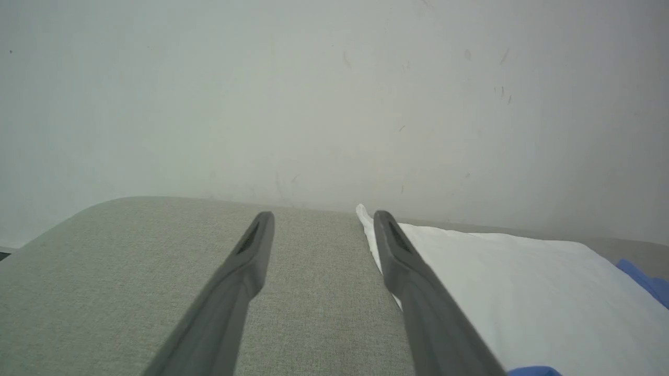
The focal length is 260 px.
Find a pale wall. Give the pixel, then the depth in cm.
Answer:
(335, 94), 45.4 cm

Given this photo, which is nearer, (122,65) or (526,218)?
(122,65)

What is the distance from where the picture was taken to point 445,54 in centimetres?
42.0

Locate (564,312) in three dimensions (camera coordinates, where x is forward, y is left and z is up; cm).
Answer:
(25.4, -24.0, -13.6)

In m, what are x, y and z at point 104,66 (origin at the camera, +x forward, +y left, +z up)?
(0.440, 0.402, 0.204)

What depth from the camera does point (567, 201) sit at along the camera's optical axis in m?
0.540

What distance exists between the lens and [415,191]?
0.541 m

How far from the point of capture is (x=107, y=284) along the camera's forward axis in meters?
0.251

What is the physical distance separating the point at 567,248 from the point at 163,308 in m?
0.519

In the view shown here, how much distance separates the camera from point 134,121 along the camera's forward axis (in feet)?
1.616

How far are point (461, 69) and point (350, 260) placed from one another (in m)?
0.366

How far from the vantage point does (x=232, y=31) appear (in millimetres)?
413

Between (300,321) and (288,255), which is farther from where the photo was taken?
(288,255)

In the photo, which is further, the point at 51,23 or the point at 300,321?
the point at 51,23

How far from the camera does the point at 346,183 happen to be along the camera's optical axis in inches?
21.27

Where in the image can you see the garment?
(522, 292)

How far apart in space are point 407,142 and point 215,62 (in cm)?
37.1

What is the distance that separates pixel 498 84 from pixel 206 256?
1.712 ft

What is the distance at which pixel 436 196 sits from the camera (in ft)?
1.784
